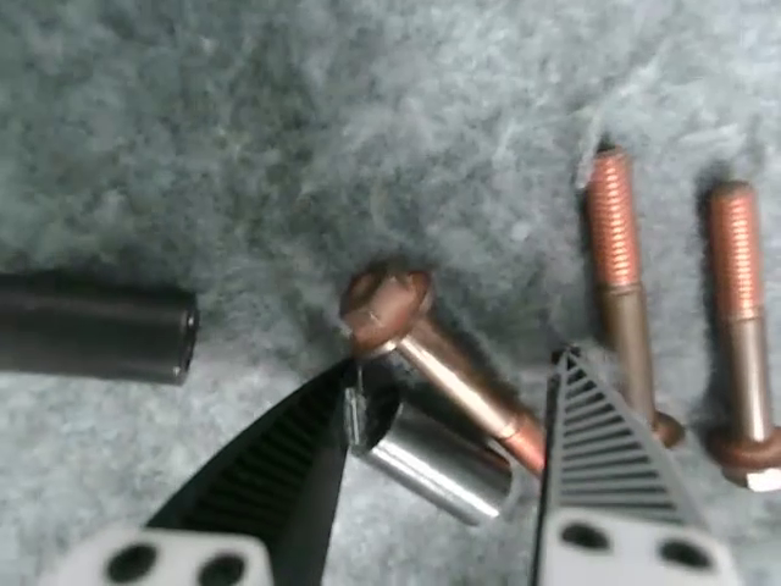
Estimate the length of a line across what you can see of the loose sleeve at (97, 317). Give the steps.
True size ≈ 2.0 cm
Edges: (93, 377), (101, 277)
Size in pixels = √((101 − 93)² + (377 − 277)²) = 100 px
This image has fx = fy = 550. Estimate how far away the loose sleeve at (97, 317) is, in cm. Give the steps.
Distance = focal length × true size ÷ size in pixels = 550 × 2.0 ÷ 100 = 11.0 cm
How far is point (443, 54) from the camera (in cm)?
10.8
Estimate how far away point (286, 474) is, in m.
0.095
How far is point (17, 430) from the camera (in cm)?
11.7
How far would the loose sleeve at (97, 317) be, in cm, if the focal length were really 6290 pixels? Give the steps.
Distance = focal length × true size ÷ size in pixels = 6290 × 2.0 ÷ 100 = 125.8 cm
